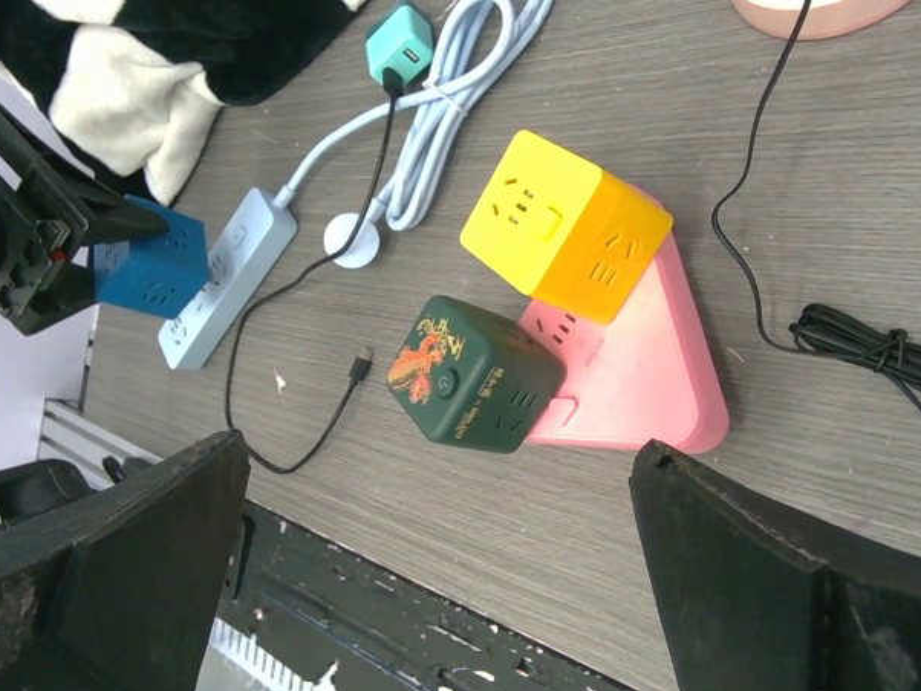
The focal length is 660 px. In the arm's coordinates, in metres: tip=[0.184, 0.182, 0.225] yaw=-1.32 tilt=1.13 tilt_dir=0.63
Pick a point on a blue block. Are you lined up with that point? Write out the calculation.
Blue block: at (149, 271)
Where the gripper would land, going straight down: (715, 457)
Error right in the picture: about -0.342 m
Error up in the picture: about 0.129 m
Picture right, in the arm's axes = (cos(yaw), sin(yaw)) = (cos(-1.32), sin(-1.32)) = (0.248, -0.969)
Picture up, in the arm's axes = (-sin(yaw), cos(yaw)) = (0.969, 0.248)
Move = error right * picture right + error up * picture up = -0.342 * (0.248, -0.969) + 0.129 * (0.969, 0.248) = (0.040, 0.363) m
Goal = tip + move = (0.184, 0.182) + (0.040, 0.363) = (0.224, 0.545) m
Length of the move = sqrt(0.040^2 + 0.363^2) = 0.365 m
Lined up (within 0.02 m)? 0.365 >= 0.02, so no
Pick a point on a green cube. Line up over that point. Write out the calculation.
Green cube: at (473, 378)
Where the gripper would land, going straight down: (715, 457)
Error right in the picture: about -0.075 m
Error up in the picture: about 0.035 m
Picture right, in the arm's axes = (cos(yaw), sin(yaw)) = (cos(-1.32), sin(-1.32)) = (0.248, -0.969)
Picture up, in the arm's axes = (-sin(yaw), cos(yaw)) = (0.969, 0.248)
Move = error right * picture right + error up * picture up = -0.075 * (0.248, -0.969) + 0.035 * (0.969, 0.248) = (0.015, 0.081) m
Goal = tip + move = (0.184, 0.182) + (0.015, 0.081) = (0.199, 0.263) m
Length of the move = sqrt(0.015^2 + 0.081^2) = 0.082 m
Lined up to begin with (within 0.02 m)? 0.082 >= 0.02, so no
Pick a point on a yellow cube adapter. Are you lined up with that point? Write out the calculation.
Yellow cube adapter: at (568, 230)
Where the gripper would land, going straight down: (715, 457)
Error right in the picture: about -0.024 m
Error up in the picture: about 0.090 m
Picture right, in the arm's axes = (cos(yaw), sin(yaw)) = (cos(-1.32), sin(-1.32)) = (0.248, -0.969)
Picture up, in the arm's axes = (-sin(yaw), cos(yaw)) = (0.969, 0.248)
Move = error right * picture right + error up * picture up = -0.024 * (0.248, -0.969) + 0.090 * (0.969, 0.248) = (0.081, 0.046) m
Goal = tip + move = (0.184, 0.182) + (0.081, 0.046) = (0.265, 0.228) m
Length of the move = sqrt(0.081^2 + 0.046^2) = 0.093 m
Lined up (within 0.02 m)? 0.093 >= 0.02, so no
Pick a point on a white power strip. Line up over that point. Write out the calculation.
White power strip: at (260, 228)
Where the gripper would land, going straight down: (715, 457)
Error right in the picture: about -0.312 m
Error up in the picture: about 0.172 m
Picture right, in the arm's axes = (cos(yaw), sin(yaw)) = (cos(-1.32), sin(-1.32)) = (0.248, -0.969)
Picture up, in the arm's axes = (-sin(yaw), cos(yaw)) = (0.969, 0.248)
Move = error right * picture right + error up * picture up = -0.312 * (0.248, -0.969) + 0.172 * (0.969, 0.248) = (0.089, 0.345) m
Goal = tip + move = (0.184, 0.182) + (0.089, 0.345) = (0.273, 0.527) m
Length of the move = sqrt(0.089^2 + 0.345^2) = 0.356 m
Lined up to begin with (within 0.02 m)? 0.356 >= 0.02, so no
